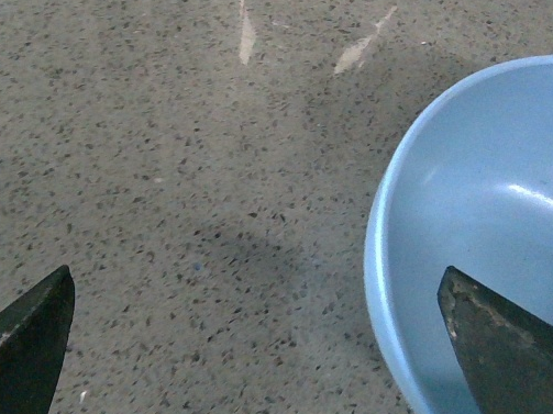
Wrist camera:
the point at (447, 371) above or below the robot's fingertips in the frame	below
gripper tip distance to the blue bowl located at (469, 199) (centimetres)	11.2
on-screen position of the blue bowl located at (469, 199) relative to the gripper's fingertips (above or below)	above
